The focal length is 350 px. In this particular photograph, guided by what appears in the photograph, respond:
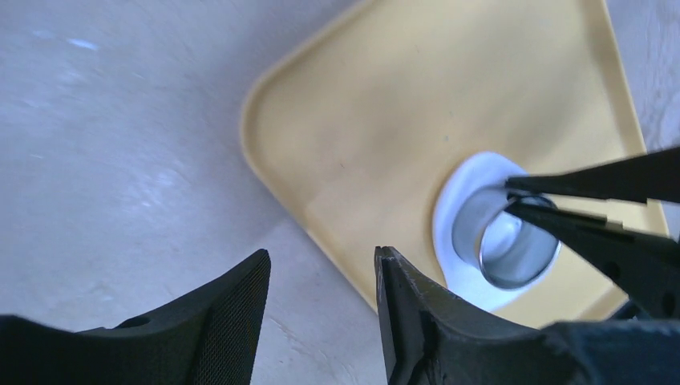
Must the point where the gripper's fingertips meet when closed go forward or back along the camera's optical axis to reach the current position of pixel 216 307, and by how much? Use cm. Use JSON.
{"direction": "back", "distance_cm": 6.3}

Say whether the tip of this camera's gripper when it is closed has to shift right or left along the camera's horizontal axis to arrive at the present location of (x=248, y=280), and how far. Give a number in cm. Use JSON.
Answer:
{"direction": "left", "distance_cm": 2.4}

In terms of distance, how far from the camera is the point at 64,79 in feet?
0.482

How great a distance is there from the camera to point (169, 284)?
0.184m

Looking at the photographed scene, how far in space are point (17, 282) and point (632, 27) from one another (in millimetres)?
386

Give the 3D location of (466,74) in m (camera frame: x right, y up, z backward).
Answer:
(0.070, 0.071, -0.200)

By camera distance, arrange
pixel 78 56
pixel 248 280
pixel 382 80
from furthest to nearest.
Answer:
pixel 382 80 > pixel 78 56 > pixel 248 280

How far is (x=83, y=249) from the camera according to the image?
0.167 metres

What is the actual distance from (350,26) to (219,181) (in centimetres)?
10.4

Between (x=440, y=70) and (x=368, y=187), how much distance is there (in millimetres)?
78

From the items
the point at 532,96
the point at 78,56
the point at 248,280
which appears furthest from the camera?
the point at 532,96

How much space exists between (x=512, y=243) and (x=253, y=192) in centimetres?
17.6

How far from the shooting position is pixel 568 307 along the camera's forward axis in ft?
0.933

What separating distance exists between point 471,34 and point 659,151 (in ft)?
0.366

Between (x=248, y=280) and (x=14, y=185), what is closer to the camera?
(x=248, y=280)

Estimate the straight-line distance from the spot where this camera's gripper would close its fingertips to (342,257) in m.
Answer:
0.062

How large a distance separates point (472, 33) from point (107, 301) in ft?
0.807

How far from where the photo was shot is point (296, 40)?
0.170 meters

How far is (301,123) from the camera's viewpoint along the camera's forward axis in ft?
0.592

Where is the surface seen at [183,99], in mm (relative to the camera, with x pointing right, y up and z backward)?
(-77, 46, -162)

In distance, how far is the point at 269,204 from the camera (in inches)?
7.41

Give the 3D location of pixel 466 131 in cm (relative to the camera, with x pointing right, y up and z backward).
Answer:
(7.4, 3.9, -21.0)

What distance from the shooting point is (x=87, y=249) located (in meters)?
0.168

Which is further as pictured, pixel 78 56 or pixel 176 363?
pixel 78 56

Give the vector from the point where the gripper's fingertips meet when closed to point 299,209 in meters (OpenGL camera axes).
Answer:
(-0.018, 0.016, -0.044)

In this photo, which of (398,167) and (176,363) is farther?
(398,167)

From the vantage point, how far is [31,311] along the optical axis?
0.552 ft
